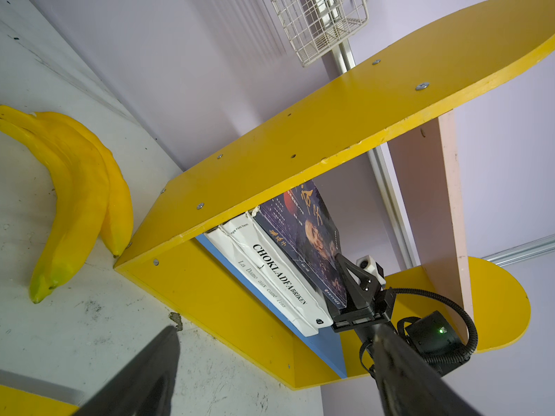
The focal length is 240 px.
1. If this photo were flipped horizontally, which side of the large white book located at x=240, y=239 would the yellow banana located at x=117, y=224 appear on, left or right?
right
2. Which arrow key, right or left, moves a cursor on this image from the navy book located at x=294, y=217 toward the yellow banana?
left
